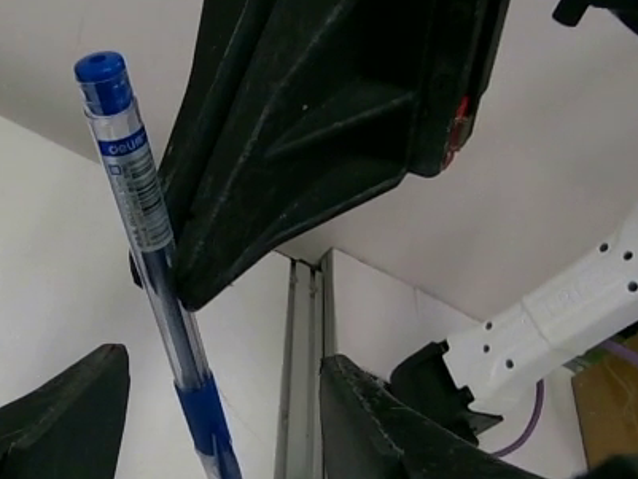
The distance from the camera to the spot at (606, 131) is 0.715 m.
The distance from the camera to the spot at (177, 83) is 0.690 m.
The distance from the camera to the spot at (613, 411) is 0.842 m.
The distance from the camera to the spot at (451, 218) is 0.795 m.
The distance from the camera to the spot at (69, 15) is 0.645 m.
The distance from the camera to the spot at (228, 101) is 0.135 m.
